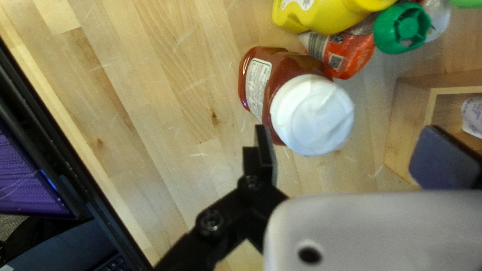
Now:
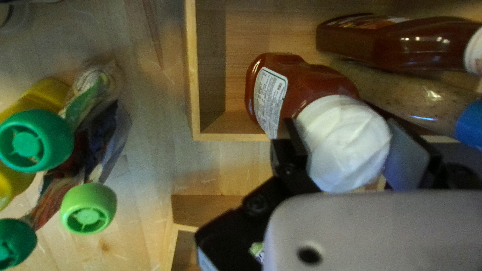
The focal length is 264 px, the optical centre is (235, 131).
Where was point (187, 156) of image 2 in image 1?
hidden
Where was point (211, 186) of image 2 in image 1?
[434, 63]
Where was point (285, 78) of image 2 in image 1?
moved
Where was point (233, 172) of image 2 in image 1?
[458, 41]
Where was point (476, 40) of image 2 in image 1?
out of view
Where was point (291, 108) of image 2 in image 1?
moved
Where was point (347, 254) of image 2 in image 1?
on the gripper
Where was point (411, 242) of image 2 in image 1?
on the gripper
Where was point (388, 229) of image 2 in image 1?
on the gripper
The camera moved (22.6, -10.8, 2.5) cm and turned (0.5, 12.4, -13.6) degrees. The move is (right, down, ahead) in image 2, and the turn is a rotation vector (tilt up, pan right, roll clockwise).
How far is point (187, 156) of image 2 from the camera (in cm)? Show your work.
Match in image 1: hidden, so can't triangulate
Estimated depth ≈ 33.5 cm
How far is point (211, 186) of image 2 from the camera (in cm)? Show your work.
Match in image 1: (434, 63)
Lens distortion: small
With the camera's turn undone = (434, 63) rotated by (-0.5, -12.4, 13.6) degrees = (364, 110)
Parallax in x = 364 - 211 = 153 px
Pixels from centre = 364 - 235 = 129 px
Depth = (focal length · move right - pixels from centre · move ahead) / parallax = (264 · 22.6 - 129 · 2.5) / 153 = (5966.4 - 322.5) / 153 = 5643.9 / 153 = 36.9 cm
